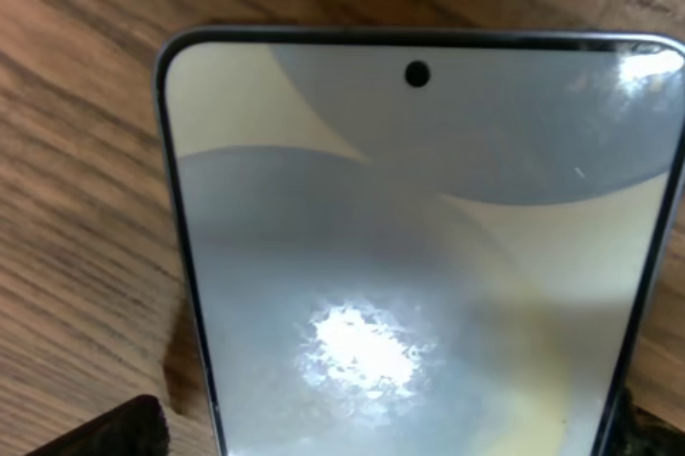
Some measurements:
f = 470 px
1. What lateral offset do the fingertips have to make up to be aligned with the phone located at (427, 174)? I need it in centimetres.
right by 0.7
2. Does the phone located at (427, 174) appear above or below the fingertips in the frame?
above
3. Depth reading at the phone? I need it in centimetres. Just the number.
7.2
